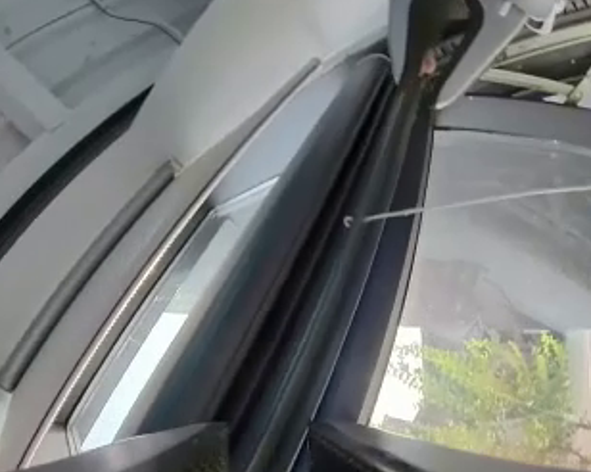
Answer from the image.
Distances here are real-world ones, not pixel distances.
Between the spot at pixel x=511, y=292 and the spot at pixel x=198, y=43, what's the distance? 64 centimeters.
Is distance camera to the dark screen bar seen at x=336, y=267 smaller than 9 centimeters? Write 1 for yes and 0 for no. 0
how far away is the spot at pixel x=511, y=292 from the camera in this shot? 22 centimeters.
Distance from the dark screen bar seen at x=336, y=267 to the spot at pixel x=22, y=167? 94 centimeters.
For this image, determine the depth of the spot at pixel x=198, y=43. 52 centimeters.
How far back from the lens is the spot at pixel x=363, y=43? 43 centimeters.
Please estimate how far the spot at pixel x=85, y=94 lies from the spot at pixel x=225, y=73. 79 centimeters.
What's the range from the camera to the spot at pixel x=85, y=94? 93 centimeters.
